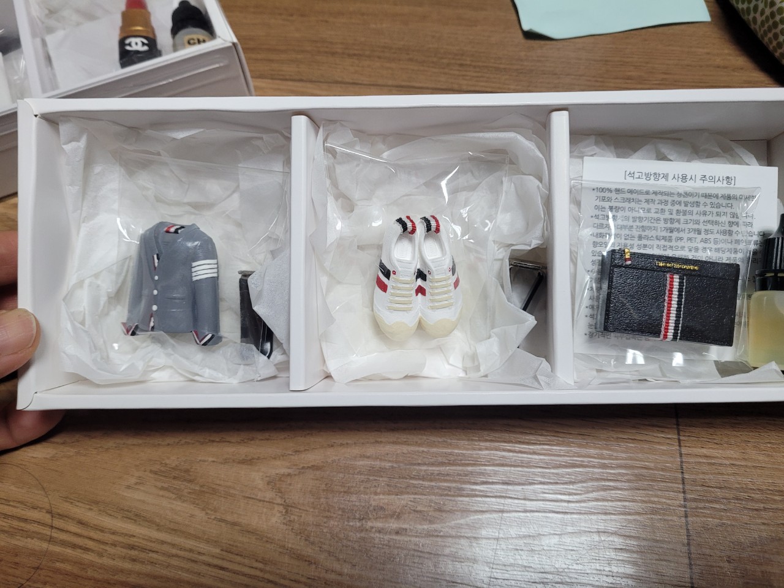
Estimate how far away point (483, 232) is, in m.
0.214
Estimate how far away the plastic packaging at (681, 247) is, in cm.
22.8
